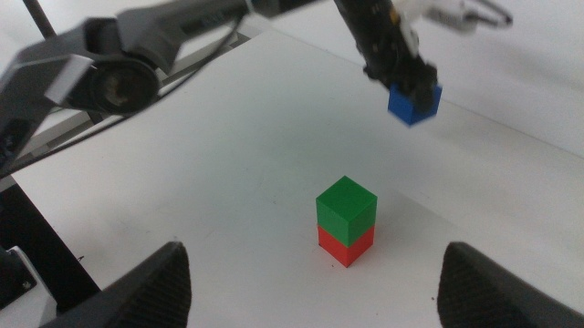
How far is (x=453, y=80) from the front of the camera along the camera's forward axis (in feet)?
2.274

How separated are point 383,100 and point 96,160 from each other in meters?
0.505

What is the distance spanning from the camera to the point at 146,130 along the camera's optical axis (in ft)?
2.393

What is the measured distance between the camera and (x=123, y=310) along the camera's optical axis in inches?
3.13

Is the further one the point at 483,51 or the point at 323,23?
the point at 323,23

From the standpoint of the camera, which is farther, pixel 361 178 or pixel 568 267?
pixel 361 178

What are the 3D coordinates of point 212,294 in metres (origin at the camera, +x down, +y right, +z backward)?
(0.155, -0.089, -0.496)

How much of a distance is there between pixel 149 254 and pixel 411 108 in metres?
0.389

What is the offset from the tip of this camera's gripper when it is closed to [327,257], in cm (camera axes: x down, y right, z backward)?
(8.4, 4.4, -40.3)

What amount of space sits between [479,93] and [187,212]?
0.498 metres

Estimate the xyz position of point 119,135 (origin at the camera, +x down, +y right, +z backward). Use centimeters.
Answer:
(-5.4, -29.1, -72.4)

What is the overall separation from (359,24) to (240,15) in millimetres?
135

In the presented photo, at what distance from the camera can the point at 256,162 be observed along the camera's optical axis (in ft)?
2.145

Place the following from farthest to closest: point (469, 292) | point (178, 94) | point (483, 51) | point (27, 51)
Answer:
1. point (178, 94)
2. point (483, 51)
3. point (27, 51)
4. point (469, 292)

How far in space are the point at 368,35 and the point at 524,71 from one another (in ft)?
0.964

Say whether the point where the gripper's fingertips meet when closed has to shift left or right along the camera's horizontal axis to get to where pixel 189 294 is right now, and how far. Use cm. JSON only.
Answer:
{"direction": "left", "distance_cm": 3.5}

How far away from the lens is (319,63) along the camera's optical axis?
849mm

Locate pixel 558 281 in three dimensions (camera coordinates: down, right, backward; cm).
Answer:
(13.4, 31.7, -48.1)

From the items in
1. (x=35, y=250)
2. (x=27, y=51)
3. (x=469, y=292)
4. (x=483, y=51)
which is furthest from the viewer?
(x=483, y=51)

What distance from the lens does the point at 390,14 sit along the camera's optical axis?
1.461 ft

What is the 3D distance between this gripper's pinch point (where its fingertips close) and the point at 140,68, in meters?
0.298

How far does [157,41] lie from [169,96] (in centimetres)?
45.0

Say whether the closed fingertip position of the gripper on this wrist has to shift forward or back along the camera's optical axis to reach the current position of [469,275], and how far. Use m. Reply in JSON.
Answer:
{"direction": "back", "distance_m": 0.018}

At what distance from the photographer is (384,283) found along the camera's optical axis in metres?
0.492

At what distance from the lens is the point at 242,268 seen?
0.519 meters

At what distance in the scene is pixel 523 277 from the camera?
0.487 m

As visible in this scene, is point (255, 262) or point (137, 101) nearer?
point (137, 101)
